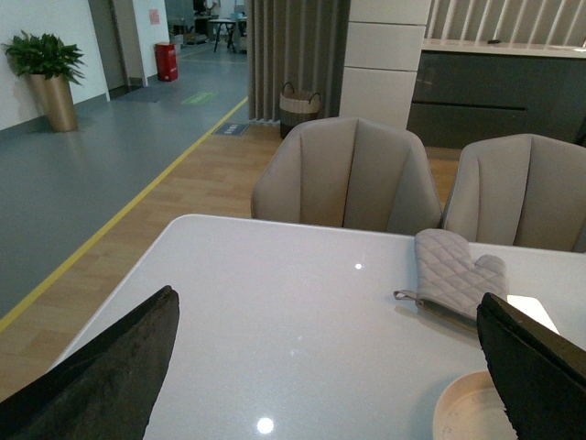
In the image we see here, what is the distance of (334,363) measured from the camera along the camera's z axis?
0.489 m

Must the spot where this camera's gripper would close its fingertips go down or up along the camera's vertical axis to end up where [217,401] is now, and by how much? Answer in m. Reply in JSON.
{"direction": "down", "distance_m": 0.191}

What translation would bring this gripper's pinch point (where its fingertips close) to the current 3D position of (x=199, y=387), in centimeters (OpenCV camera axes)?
(-12.5, 18.1, 35.2)

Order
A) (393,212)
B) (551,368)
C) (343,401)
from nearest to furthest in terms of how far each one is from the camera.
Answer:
(551,368), (343,401), (393,212)

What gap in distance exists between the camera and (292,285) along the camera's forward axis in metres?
0.635

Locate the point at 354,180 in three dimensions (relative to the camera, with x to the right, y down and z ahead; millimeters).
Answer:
(147, -105, 862)

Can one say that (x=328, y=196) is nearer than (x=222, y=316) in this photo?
No

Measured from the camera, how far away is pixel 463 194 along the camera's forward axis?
0.817 meters

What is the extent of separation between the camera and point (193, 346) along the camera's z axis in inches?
20.09

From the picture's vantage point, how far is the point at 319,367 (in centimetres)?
48.4

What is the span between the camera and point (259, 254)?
73.0cm

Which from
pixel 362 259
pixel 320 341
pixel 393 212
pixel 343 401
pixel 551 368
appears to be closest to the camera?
pixel 551 368

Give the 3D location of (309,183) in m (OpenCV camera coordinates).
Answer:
(0.039, -0.097, 0.870)

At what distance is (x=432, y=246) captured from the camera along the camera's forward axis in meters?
0.707

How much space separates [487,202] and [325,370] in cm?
58.1

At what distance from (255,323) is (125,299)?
0.726 ft

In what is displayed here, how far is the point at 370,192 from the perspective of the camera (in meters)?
0.855

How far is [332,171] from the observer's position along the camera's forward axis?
2.818 ft

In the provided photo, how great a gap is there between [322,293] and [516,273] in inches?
14.80

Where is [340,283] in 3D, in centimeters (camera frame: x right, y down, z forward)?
(8.3, 10.3, 64.1)

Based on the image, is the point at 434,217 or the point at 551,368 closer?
the point at 551,368

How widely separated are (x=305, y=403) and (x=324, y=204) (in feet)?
1.710

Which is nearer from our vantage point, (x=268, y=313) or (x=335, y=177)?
(x=268, y=313)

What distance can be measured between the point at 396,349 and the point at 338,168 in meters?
0.465

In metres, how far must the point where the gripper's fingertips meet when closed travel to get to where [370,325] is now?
0.481

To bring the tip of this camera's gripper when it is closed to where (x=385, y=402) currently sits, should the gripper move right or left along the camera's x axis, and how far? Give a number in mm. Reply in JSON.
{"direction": "right", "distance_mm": 102}

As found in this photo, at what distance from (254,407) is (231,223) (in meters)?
0.476
